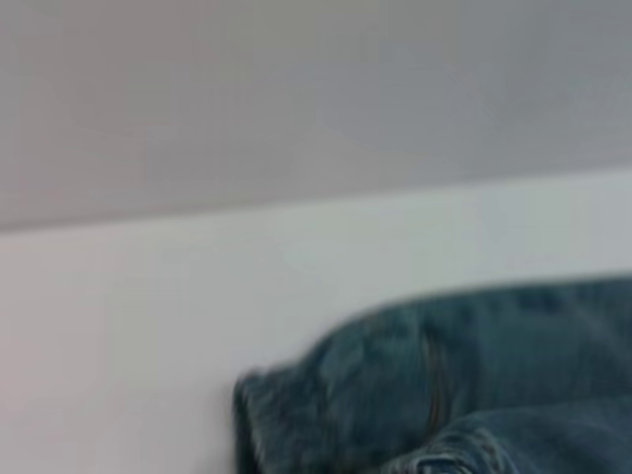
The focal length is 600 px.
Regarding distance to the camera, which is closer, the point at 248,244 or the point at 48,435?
the point at 48,435

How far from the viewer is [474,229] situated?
17.89 inches

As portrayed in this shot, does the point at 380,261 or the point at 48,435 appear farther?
the point at 380,261

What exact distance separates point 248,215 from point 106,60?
0.15 m

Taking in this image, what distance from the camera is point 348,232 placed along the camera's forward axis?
17.45 inches

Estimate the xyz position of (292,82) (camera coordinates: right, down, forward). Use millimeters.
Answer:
(-11, -102, 390)

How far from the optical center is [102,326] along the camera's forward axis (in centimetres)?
37.3

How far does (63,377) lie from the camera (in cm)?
34.8

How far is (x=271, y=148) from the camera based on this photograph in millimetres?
428

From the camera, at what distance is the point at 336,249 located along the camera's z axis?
1.411 feet

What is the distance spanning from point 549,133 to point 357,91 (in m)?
0.17

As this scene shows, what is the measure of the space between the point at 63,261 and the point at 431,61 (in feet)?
0.91

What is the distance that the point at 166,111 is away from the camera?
38.7 centimetres

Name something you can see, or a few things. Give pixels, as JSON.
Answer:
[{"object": "waist fabric", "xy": [473, 365]}]

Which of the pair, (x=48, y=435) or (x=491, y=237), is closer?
(x=48, y=435)

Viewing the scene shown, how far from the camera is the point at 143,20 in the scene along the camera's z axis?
0.34m

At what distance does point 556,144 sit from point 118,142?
1.094 ft

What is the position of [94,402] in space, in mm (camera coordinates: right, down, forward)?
(-120, 91, 338)
